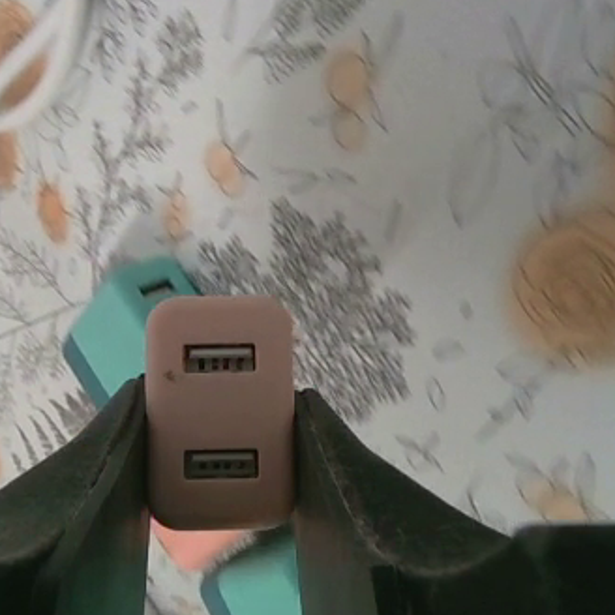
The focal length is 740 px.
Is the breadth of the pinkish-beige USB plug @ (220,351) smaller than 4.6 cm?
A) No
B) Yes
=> B)
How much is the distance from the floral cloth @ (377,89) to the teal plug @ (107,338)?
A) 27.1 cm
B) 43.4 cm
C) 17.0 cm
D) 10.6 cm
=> D)
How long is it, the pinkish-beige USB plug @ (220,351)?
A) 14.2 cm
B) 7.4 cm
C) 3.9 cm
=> C)
